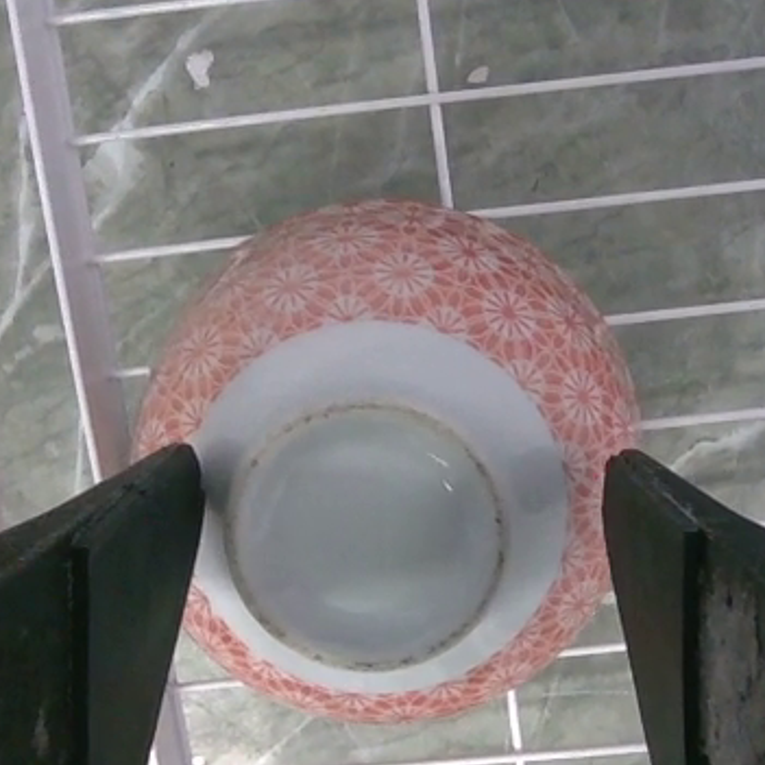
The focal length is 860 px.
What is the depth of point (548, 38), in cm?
23.2
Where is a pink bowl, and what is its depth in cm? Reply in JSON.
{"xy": [445, 271], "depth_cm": 15.5}
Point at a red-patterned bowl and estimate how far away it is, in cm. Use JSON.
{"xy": [402, 395], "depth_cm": 14.4}
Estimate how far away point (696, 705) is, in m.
0.103
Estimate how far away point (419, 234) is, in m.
0.160
